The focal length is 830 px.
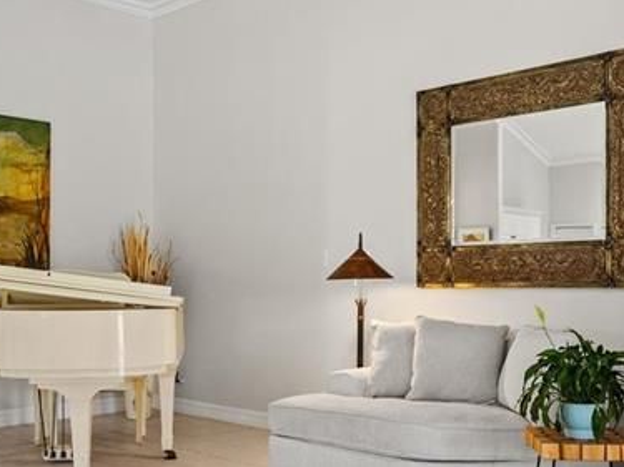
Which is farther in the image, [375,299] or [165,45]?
[165,45]

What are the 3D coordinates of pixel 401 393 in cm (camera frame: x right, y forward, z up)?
(50, 454, -90)

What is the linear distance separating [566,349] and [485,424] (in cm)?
59

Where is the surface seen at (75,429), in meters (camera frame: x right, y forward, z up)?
(-1.19, 4.14, -1.00)

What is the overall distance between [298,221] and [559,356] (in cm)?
309

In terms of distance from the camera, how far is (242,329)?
657cm

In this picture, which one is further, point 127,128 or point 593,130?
point 127,128

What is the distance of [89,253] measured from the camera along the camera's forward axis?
696 centimetres

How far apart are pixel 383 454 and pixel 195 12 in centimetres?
461

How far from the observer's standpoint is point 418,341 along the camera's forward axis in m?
4.56

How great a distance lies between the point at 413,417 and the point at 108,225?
4.03 m

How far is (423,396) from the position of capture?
439 centimetres

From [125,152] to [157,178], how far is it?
0.36m

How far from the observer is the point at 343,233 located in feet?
19.3

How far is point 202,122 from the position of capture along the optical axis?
7059 mm

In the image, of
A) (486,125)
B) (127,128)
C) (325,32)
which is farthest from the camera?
(127,128)

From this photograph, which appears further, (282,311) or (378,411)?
(282,311)

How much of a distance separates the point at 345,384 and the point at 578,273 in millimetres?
1444

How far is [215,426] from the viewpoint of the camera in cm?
643

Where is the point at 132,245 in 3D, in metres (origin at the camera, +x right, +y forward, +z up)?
(-1.49, 6.93, -0.11)

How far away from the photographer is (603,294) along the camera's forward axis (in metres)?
4.48

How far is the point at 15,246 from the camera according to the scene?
255 inches

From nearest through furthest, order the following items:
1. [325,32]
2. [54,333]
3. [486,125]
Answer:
[54,333] < [486,125] < [325,32]
